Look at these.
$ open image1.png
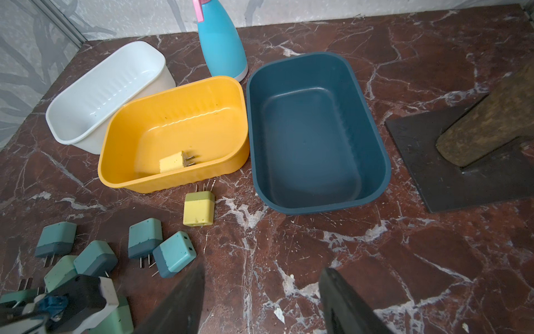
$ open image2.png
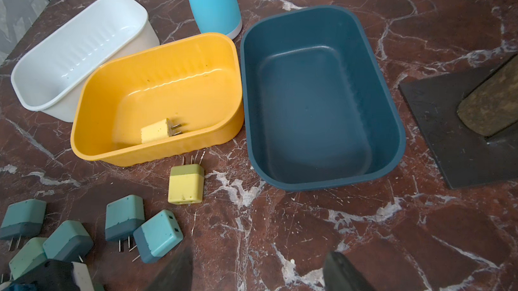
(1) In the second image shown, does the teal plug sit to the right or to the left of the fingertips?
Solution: Left
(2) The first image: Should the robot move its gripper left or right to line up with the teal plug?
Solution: Left
